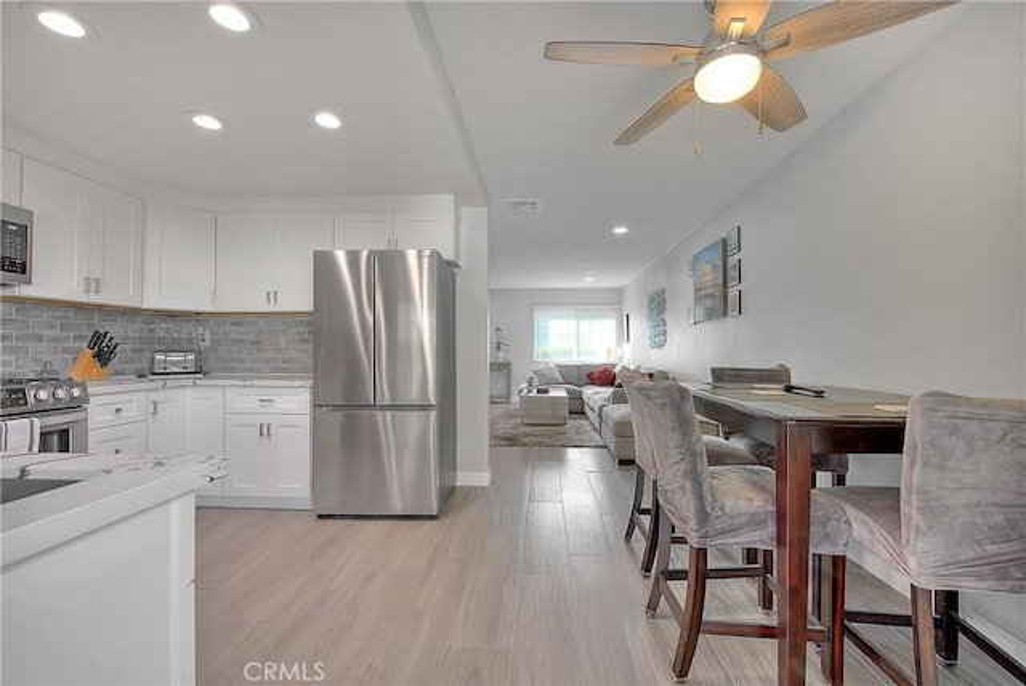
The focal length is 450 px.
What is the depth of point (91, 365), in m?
2.934
